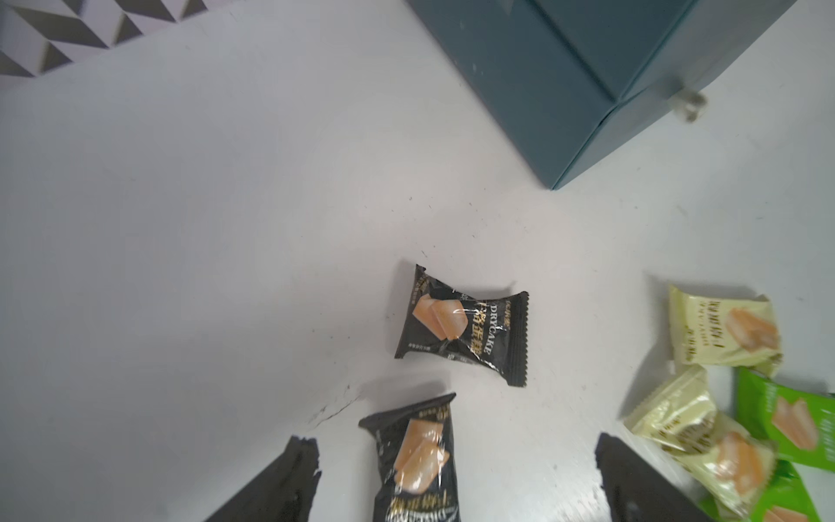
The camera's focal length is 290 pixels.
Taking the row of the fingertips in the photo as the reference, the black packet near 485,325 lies above it.
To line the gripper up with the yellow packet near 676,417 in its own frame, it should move 15.2 cm right and 7.2 cm down.
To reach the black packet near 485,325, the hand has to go right.
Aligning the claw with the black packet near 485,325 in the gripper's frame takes 3.1 cm right and 2.4 cm down.
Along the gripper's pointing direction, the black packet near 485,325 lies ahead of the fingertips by 9.2 cm.
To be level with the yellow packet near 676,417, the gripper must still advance 6.6 cm.
